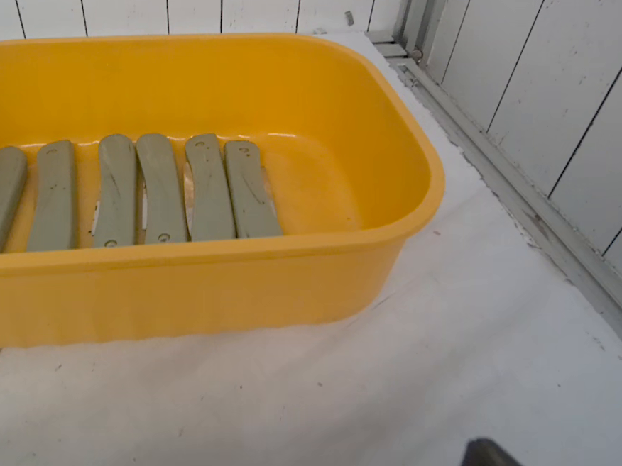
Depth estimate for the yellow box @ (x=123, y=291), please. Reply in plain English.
16.8 centimetres.
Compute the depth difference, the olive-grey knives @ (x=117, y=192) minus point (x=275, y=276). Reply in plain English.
5.8 centimetres behind.
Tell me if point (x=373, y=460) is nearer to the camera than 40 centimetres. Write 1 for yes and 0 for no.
1
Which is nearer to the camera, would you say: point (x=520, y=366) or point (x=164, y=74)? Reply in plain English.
Going with point (x=520, y=366).
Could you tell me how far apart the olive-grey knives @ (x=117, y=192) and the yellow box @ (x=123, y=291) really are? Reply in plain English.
Best guess: 8.9 centimetres.
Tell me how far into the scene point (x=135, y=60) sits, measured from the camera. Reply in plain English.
It's 26.2 centimetres away.
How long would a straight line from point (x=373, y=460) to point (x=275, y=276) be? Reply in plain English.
Just about 7.2 centimetres.
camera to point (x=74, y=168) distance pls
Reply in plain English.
That's 25.3 centimetres.
